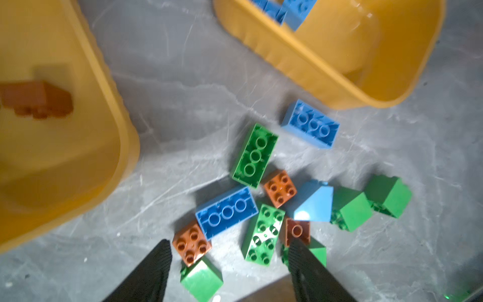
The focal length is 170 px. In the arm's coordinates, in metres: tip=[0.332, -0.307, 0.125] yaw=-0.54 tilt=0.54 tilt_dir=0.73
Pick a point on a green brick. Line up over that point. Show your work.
Green brick: pixel (247, 172)
Spot straight below the gripper: (216, 206)
Gap right in the image ≈ 0.038 m
Gap up in the image ≈ 0.033 m
Image right, in the arm's axes = (cos(yaw), sin(yaw)) = (cos(-0.54), sin(-0.54)) = (0.858, -0.514)
Image up, in the arm's axes = (-sin(yaw), cos(yaw)) = (0.514, 0.858)
Move = gap right × image right + gap up × image up = 0.038 × (0.858, -0.514) + 0.033 × (0.514, 0.858) = (0.050, 0.009) m
New position = tip + move = (0.332, -0.307) + (0.050, 0.009) = (0.382, -0.298) m
Length of the move = √(0.050² + 0.009²) = 0.051 m
Lined up before moving (within 0.02 m)? 0.051 ≥ 0.02, so no
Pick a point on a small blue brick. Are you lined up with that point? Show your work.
Small blue brick: pixel (232, 208)
Spot straight below the gripper: (216, 206)
Gap right in the image ≈ 0.019 m
Gap up in the image ≈ -0.004 m
Image right, in the arm's axes = (cos(yaw), sin(yaw)) = (cos(-0.54), sin(-0.54)) = (0.858, -0.514)
Image up, in the arm's axes = (-sin(yaw), cos(yaw)) = (0.514, 0.858)
Move = gap right × image right + gap up × image up = 0.019 × (0.858, -0.514) + (-0.004) × (0.514, 0.858) = (0.014, -0.013) m
New position = tip + move = (0.332, -0.307) + (0.014, -0.013) = (0.346, -0.320) m
Length of the move = √(0.014² + (-0.013)²) = 0.019 m
Lined up (within 0.02 m)? 0.019 < 0.02, so yes
